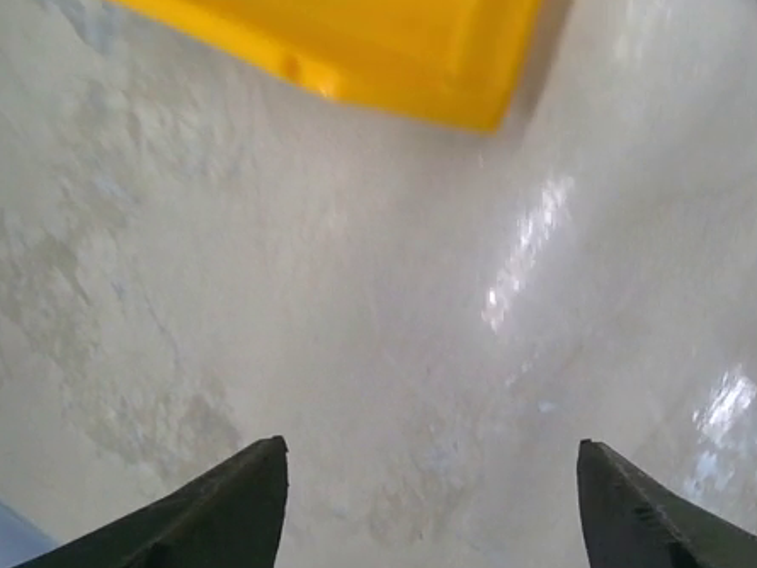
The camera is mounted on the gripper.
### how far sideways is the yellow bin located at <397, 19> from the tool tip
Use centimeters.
1.8 centimeters to the left

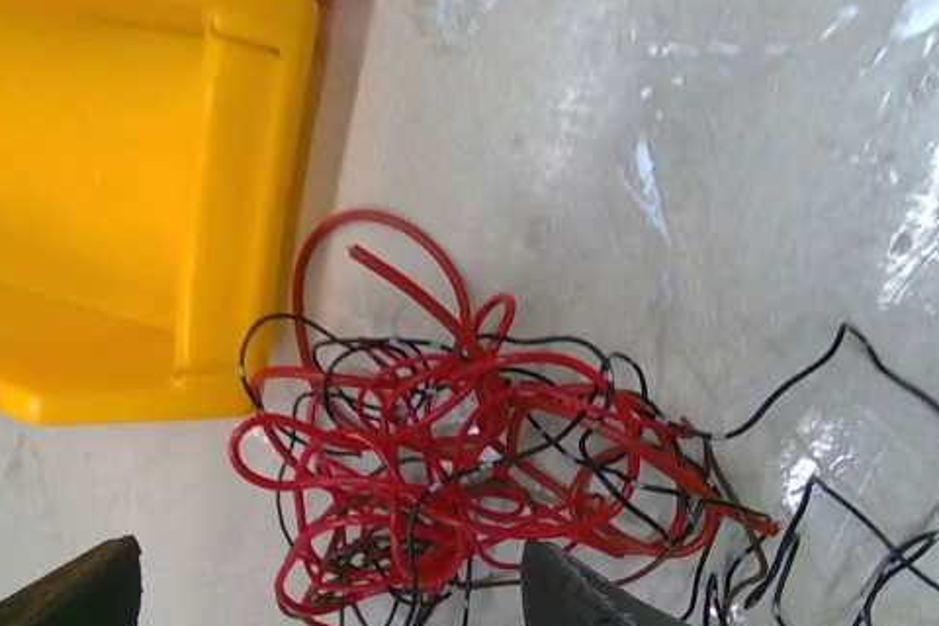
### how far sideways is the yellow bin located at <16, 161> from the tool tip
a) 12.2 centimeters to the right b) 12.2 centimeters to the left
b)

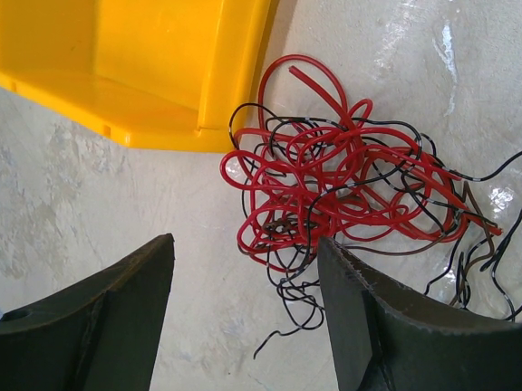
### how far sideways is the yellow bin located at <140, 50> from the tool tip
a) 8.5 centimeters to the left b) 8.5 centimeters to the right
a)

